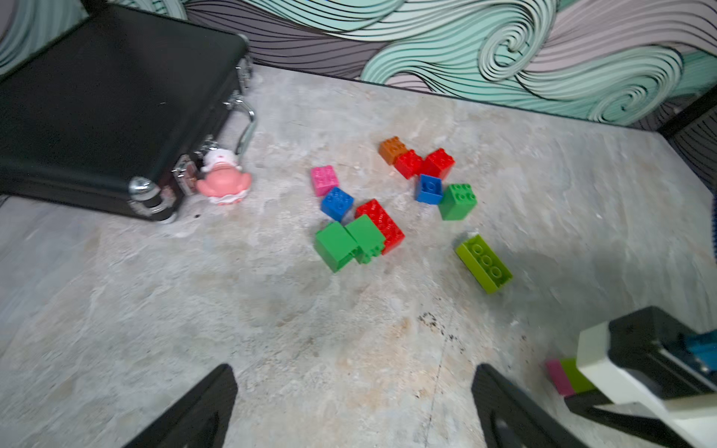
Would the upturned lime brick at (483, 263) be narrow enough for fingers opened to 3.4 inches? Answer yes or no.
Yes

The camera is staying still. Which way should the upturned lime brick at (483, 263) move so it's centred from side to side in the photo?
Left

